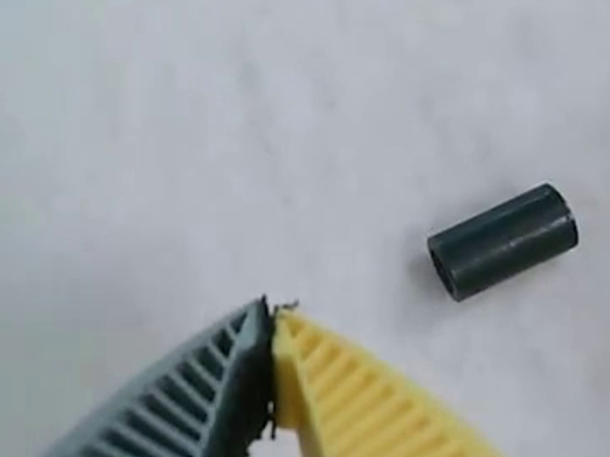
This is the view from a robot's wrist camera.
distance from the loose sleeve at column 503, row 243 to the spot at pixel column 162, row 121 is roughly 0.107 meters
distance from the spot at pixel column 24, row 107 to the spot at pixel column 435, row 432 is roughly 0.185 meters
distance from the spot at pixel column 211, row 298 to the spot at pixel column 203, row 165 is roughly 0.040 meters
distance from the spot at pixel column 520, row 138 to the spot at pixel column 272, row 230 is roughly 0.075 meters
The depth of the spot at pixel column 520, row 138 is 0.214 meters.
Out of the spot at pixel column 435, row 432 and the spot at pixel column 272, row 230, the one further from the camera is the spot at pixel column 272, row 230.
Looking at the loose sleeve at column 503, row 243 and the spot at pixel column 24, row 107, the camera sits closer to the loose sleeve at column 503, row 243.
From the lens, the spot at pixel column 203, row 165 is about 0.224 meters away.
